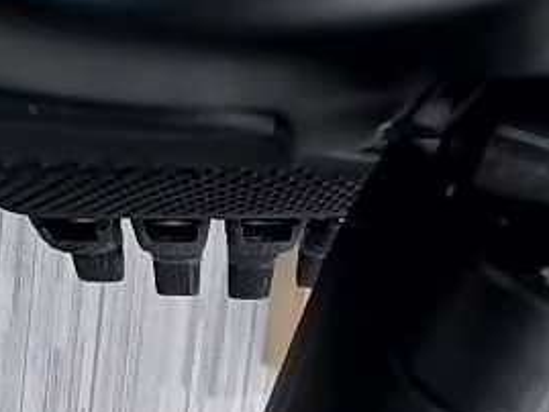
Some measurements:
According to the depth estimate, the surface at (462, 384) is 5 cm from the camera.
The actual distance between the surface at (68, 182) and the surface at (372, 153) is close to 5 cm.
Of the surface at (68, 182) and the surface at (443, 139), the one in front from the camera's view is the surface at (443, 139).
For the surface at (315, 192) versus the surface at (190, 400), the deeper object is the surface at (190, 400).
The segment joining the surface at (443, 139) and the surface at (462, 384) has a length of 2 cm.
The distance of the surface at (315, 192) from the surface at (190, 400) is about 111 cm.
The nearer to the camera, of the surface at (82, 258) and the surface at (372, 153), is the surface at (372, 153).
